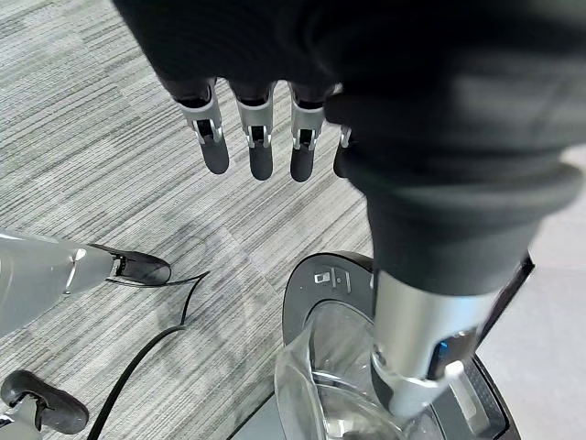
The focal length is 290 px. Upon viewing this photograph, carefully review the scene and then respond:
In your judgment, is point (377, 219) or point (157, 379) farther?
point (157, 379)

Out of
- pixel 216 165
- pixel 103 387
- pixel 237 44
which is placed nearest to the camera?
pixel 237 44

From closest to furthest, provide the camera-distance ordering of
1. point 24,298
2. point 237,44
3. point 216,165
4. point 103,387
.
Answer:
point 237,44 < point 216,165 < point 24,298 < point 103,387

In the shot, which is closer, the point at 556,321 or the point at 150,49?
the point at 150,49

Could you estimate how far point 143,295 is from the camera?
0.646 meters

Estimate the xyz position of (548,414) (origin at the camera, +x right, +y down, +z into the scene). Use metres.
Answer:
(0.742, 0.530, 0.841)

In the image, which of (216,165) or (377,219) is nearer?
(377,219)

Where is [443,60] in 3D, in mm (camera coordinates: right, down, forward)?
(21, -26, 42)

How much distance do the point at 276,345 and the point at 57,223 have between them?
56.7 cm

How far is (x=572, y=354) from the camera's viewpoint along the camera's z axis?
36.58 inches

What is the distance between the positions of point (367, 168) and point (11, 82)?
756mm

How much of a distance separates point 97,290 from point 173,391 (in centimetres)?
29.1

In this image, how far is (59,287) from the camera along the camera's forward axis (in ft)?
1.097

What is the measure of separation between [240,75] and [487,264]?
0.244 feet

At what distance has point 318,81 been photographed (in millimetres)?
72

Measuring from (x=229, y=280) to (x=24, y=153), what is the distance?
46.8 cm

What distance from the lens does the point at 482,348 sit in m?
1.096

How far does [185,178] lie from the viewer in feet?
2.142

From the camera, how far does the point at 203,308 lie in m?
0.689

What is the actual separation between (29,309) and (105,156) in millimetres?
408

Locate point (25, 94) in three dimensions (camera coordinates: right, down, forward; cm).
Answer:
(-50.8, -26.4, 52.7)

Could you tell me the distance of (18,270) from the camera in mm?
251

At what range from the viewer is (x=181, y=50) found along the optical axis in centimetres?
6.6
